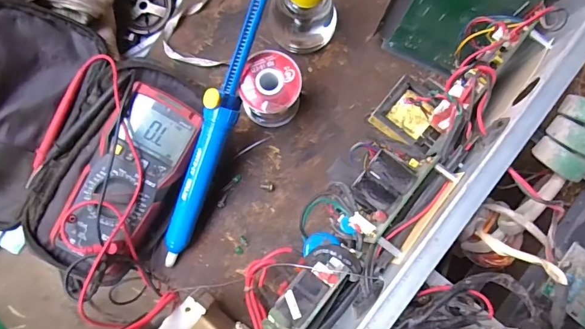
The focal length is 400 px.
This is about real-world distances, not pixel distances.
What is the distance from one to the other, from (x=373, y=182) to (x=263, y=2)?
21.5cm

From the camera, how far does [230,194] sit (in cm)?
44.6

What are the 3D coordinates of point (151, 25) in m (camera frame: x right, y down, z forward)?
(-0.165, -0.162, 0.469)

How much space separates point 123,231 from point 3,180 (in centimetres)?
16.0

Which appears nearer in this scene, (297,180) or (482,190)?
(482,190)

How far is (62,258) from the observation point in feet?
1.39

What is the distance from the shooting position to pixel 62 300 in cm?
122.6

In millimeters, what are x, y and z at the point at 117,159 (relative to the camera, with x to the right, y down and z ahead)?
(-173, -5, 395)

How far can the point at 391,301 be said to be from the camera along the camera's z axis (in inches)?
9.51

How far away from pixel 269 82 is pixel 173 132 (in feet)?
0.36

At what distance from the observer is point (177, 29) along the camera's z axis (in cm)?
46.3

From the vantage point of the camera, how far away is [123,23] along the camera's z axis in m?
0.47

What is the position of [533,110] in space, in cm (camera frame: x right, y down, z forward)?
(15.5, -3.4, 26.1)

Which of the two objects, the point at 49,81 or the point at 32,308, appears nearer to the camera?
the point at 49,81

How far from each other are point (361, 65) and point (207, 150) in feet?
0.69

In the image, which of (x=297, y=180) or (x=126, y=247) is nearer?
(x=126, y=247)

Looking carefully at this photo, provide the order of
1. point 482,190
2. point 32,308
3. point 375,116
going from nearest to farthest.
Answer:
point 482,190
point 375,116
point 32,308

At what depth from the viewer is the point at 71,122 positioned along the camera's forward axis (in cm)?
42.7

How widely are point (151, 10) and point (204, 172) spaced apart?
211 mm

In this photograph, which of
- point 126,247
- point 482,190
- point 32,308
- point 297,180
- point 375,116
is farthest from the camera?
point 32,308

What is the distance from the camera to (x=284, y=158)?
1.492 ft

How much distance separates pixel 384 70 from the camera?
47.2 cm

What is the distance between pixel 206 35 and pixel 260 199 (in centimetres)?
20.2
